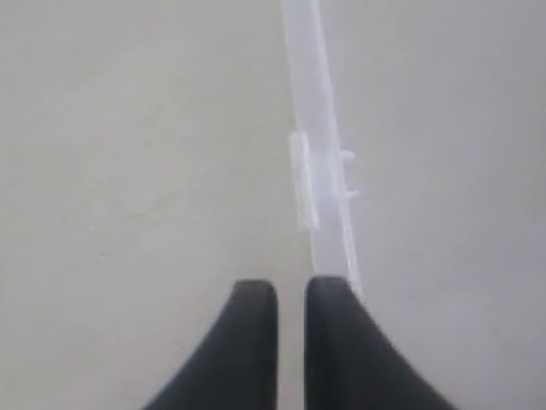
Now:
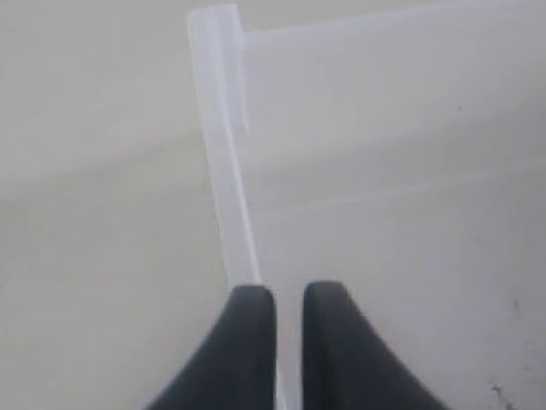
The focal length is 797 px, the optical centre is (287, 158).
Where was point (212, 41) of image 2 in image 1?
out of view
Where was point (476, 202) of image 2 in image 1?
out of view
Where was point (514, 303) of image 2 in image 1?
out of view
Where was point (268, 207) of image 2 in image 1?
out of view
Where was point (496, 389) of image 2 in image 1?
out of view
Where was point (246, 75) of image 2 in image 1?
out of view
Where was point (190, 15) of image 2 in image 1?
out of view
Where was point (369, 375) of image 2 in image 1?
on the gripper
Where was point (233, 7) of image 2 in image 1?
out of view
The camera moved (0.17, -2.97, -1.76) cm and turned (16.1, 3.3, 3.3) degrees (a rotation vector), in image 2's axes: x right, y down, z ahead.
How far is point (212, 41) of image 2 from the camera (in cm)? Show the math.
Same point in image 1: out of view, so can't triangulate
Depth by eye ≈ 38.3 cm
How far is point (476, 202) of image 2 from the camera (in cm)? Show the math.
Same point in image 1: out of view, so can't triangulate
Depth by eye ≈ 32.0 cm
